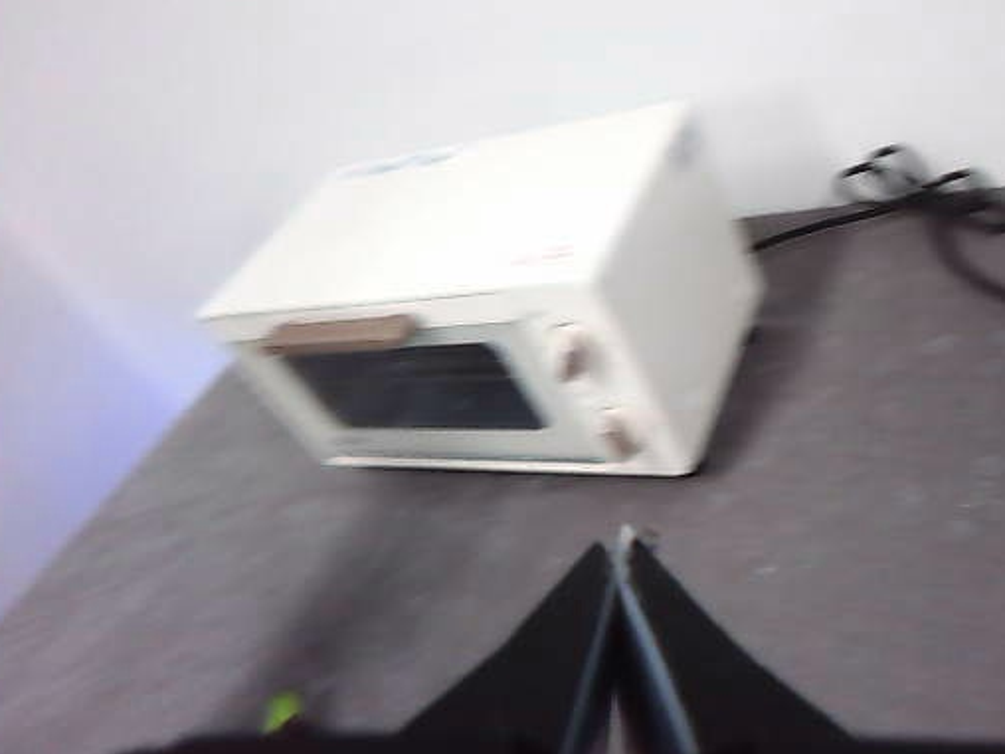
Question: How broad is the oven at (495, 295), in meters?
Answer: Approximately 0.257 meters.

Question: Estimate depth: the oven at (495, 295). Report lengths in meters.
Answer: It's roughly 0.539 meters from the lens.

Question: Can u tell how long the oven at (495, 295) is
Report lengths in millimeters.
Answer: 418 millimeters end to end.

